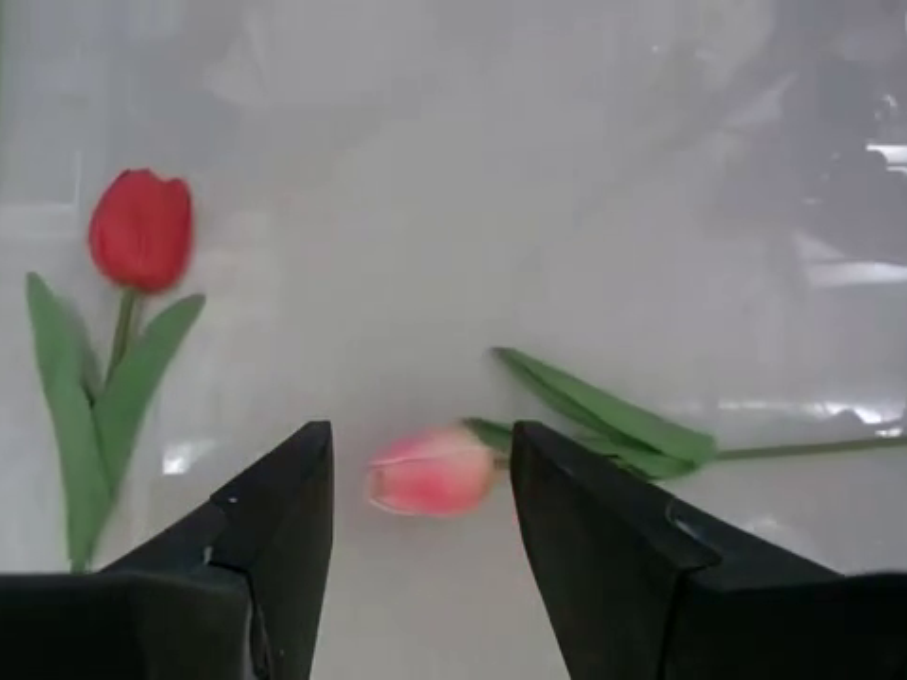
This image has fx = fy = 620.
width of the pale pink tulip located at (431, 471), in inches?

approx. 1.2 in

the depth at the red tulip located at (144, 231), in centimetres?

approx. 22.3 cm

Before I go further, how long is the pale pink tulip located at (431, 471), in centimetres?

approx. 4.6 cm

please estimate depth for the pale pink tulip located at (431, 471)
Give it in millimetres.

approx. 213 mm

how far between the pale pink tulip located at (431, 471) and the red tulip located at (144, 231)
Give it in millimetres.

approx. 135 mm

